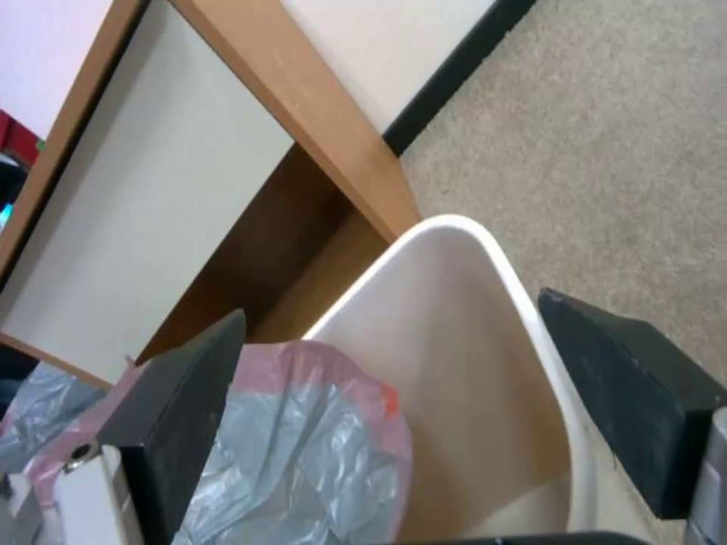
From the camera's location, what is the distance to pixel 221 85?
1.131ft

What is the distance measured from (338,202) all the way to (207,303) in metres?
0.298

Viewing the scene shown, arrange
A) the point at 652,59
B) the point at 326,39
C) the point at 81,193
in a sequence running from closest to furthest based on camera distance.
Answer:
the point at 81,193 < the point at 652,59 < the point at 326,39

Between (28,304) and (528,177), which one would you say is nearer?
(28,304)

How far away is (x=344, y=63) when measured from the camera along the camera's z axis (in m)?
0.689

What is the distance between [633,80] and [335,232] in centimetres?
47.9

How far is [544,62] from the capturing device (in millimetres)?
610

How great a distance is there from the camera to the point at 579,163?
0.490 metres

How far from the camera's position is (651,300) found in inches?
14.55

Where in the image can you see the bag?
(304, 454)

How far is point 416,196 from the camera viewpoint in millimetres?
701

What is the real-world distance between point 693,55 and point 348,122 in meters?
0.442

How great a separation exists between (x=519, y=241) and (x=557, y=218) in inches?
2.05

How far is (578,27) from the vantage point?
58.8 centimetres

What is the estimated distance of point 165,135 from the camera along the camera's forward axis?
357 millimetres

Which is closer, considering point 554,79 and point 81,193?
point 81,193

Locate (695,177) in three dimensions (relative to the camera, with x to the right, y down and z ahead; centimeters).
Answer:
(35.1, -7.4, 38.9)

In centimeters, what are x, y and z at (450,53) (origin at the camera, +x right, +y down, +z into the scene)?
(16.8, -32.0, 72.1)
